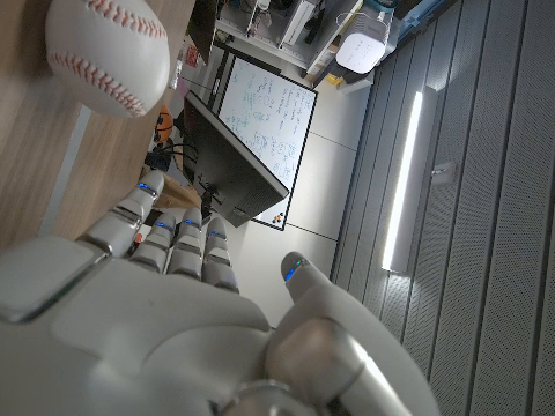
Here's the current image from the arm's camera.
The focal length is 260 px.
Can you tell me whether the point at (31,184) or the point at (331,88) is closer to the camera?
The nearer one is the point at (31,184).
Give me the direct distance from the point at (320,78) to the point at (5,56).
About 8.8 feet, straight-line.
Are the camera and the point at (355,277) less than 4 feet apart? Return a boolean.
False
Find the depth of the point at (471,396).
Its depth is about 4.3 feet.
What's nearer the camera in this picture, the point at (443,103) or the point at (320,78)?
That's the point at (443,103).
What depth would a depth sensor at the camera report for the point at (5,56)?
The depth is 0.4 feet.
Distance of the point at (443,103) relative to the point at (471,396)?
That's roughly 5.4 feet.
